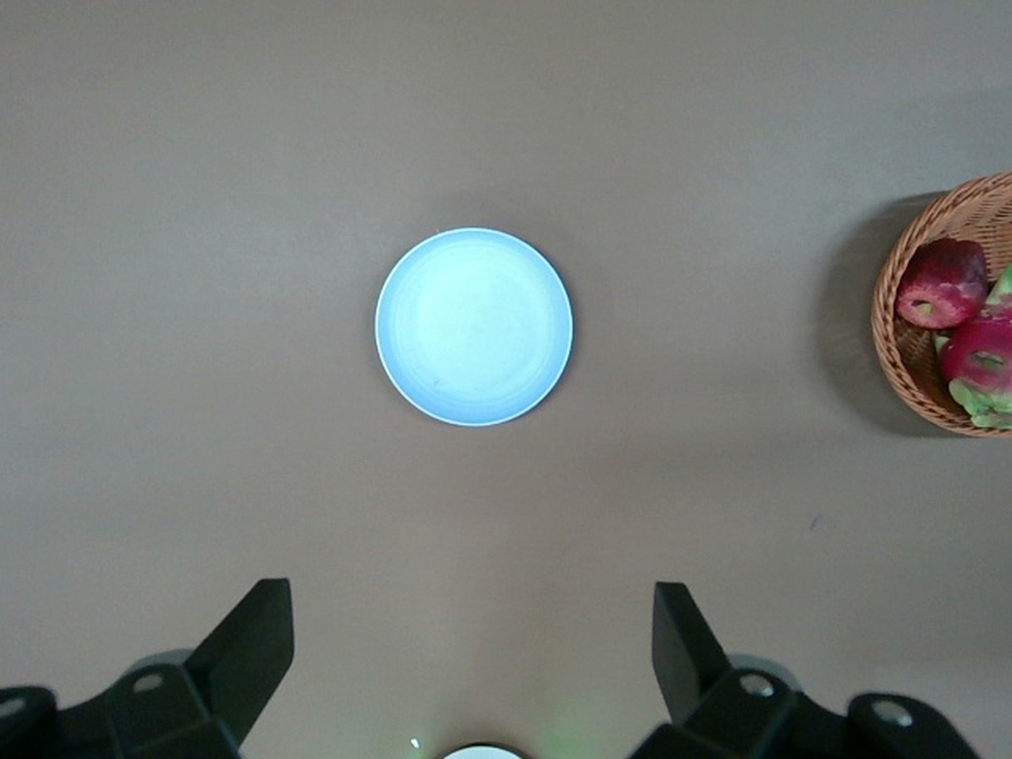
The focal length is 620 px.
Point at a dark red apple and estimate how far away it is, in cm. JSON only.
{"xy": [943, 285], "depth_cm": 54.7}
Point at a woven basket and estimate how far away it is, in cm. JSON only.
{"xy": [974, 212], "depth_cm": 57.8}
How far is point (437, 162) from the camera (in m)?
0.62
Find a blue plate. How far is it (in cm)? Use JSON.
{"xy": [472, 312], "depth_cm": 63.3}
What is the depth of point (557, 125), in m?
0.61
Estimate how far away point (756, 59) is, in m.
0.59
